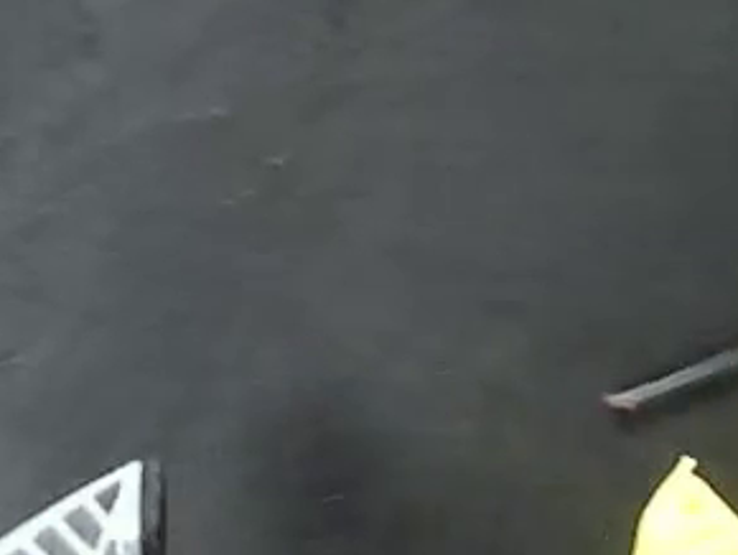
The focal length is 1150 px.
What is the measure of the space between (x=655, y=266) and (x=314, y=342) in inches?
1.93

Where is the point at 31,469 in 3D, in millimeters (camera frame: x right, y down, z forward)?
(-46, 26, 153)

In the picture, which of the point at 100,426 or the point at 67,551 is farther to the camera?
the point at 100,426

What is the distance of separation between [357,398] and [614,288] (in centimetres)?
3.9

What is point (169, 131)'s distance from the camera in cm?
15.9

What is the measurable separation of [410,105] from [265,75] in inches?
0.82

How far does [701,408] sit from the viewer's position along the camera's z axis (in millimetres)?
169

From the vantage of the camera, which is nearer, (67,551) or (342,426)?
(67,551)

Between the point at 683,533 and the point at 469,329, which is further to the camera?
the point at 469,329

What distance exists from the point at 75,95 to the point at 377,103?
42mm

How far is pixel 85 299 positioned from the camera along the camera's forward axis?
156 mm

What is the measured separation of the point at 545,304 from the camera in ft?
0.546

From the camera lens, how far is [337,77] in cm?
16.4

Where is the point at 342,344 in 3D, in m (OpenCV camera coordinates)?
(-0.004, 0.009, 0.161)

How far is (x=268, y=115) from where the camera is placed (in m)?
0.162

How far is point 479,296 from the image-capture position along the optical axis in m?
0.165

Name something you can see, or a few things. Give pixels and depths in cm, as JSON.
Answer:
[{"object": "black table", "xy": [64, 34], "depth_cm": 15.8}]

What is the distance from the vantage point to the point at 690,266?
0.170 m
